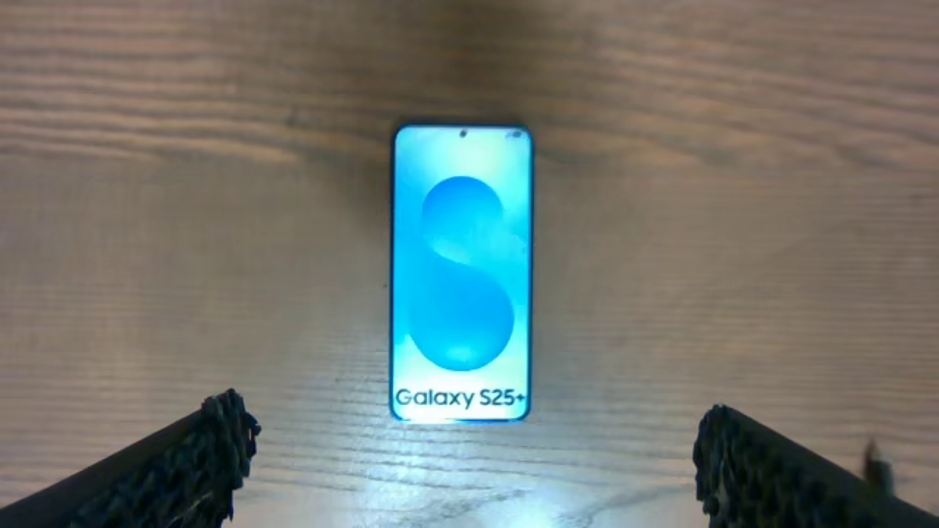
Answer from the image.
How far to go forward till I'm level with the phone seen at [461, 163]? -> 178 millimetres
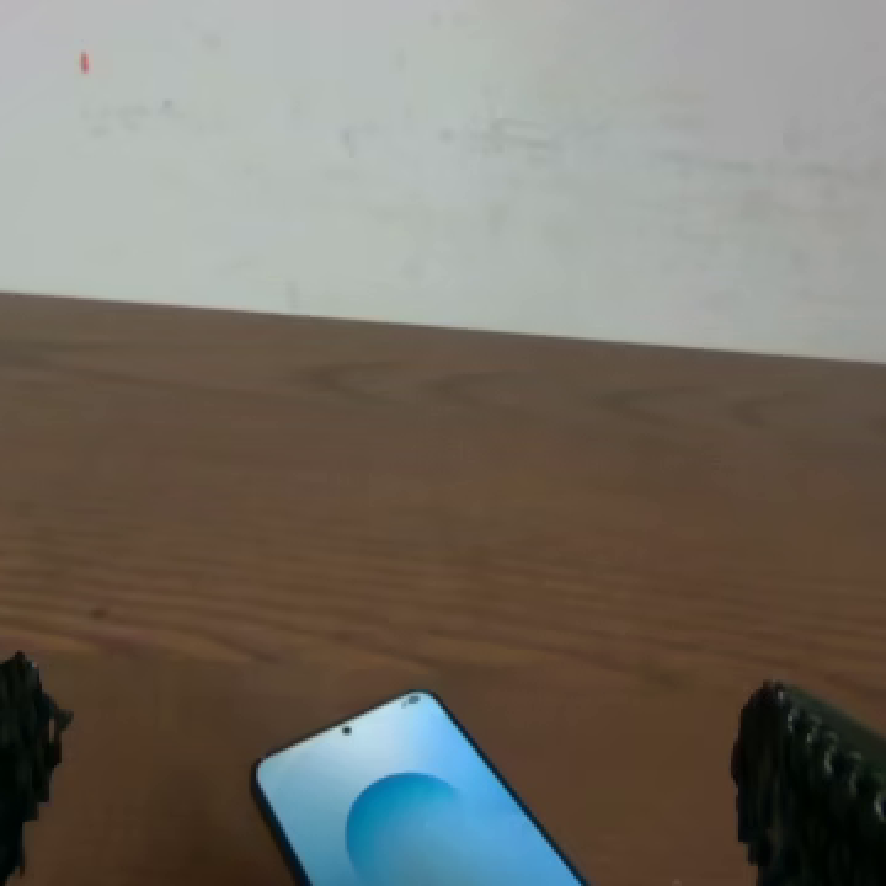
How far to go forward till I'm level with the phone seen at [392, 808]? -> 108 millimetres
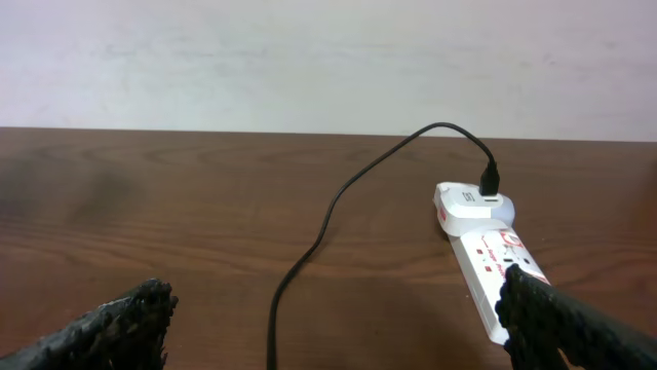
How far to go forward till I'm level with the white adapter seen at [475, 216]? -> 212 millimetres
